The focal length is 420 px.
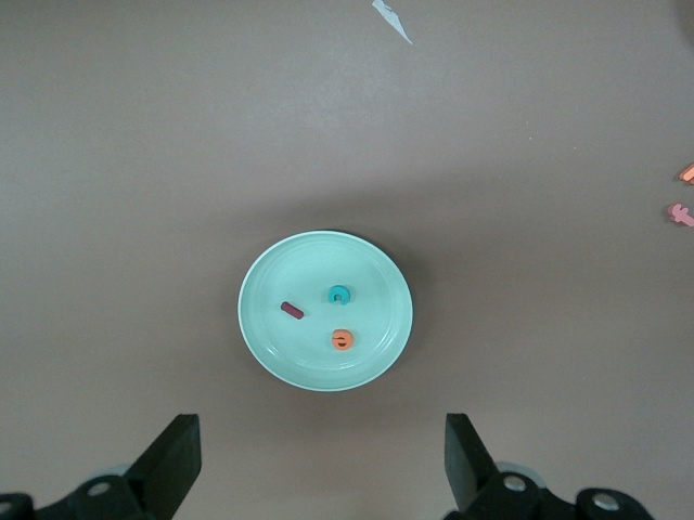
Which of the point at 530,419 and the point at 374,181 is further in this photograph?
the point at 530,419

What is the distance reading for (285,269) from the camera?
1.579ft

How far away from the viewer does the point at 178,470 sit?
131 millimetres

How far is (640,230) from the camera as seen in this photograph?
0.469 m

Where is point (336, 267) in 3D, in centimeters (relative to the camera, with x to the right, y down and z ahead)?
(-1.6, 0.3, 48.0)

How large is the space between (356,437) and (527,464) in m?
0.236

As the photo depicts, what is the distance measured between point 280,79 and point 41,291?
1.245ft

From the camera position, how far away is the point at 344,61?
424 mm

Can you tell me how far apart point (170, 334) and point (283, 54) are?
1.140 ft

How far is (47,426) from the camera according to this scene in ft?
1.823

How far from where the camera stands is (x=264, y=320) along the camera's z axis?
1.628 ft

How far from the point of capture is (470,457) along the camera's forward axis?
11.8 centimetres

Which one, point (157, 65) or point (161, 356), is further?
point (161, 356)

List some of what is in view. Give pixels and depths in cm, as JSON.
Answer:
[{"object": "green plate", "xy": [275, 272], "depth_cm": 48.1}]

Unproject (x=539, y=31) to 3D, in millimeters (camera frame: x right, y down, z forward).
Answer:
(188, -232, 414)

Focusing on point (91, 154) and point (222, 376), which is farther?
point (222, 376)

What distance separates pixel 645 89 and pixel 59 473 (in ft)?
2.832

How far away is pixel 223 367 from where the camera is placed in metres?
0.527
